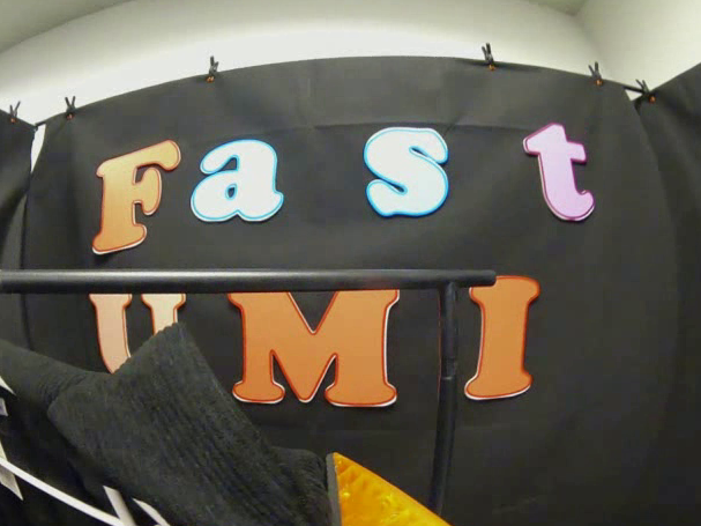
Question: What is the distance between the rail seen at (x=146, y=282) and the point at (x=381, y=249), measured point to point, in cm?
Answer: Somewhere around 64 centimeters.

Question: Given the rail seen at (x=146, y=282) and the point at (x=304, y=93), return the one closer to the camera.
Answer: the rail seen at (x=146, y=282)

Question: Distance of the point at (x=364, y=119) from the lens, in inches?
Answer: 35 inches.

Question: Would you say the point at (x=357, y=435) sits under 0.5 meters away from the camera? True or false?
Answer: false

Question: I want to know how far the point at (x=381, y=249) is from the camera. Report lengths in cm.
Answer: About 83 centimeters.

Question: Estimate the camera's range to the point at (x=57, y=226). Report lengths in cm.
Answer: I'd estimate 92 centimeters.

